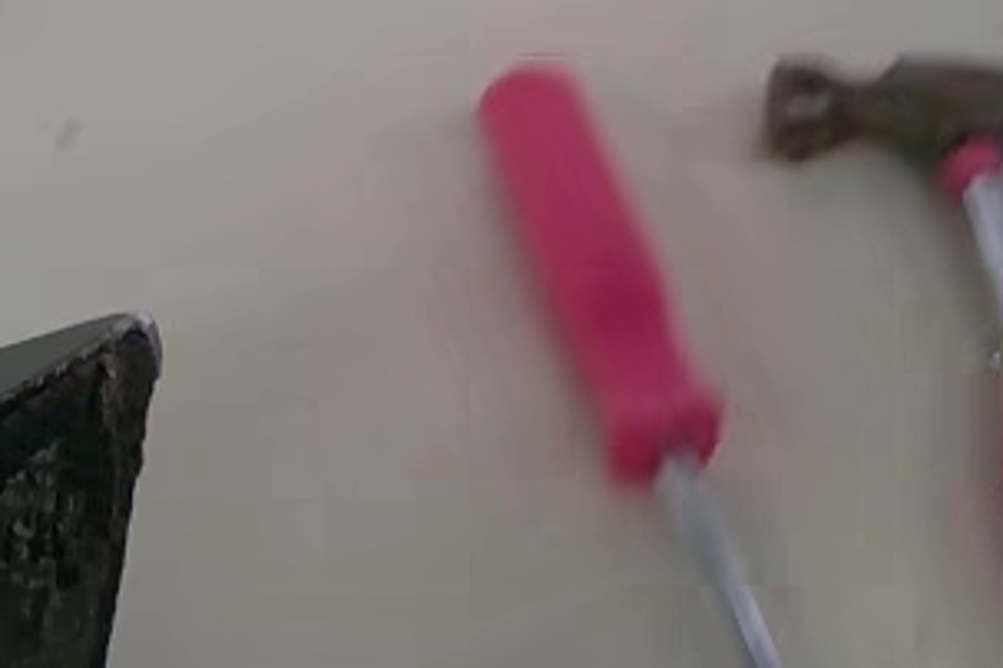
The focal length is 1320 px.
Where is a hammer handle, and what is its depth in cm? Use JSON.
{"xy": [657, 411], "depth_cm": 19.7}
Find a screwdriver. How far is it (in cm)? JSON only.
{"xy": [584, 246], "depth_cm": 22.0}
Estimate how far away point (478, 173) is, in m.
0.250
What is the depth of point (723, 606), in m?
0.182
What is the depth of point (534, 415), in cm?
20.8
